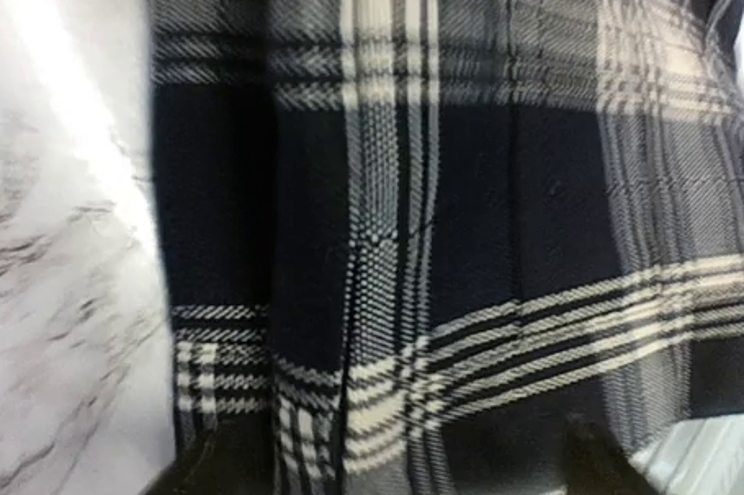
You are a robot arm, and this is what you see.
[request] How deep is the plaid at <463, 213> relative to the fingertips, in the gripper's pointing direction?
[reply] ~1.2in
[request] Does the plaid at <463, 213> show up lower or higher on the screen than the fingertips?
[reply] higher
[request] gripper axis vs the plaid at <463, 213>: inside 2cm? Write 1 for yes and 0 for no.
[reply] 0
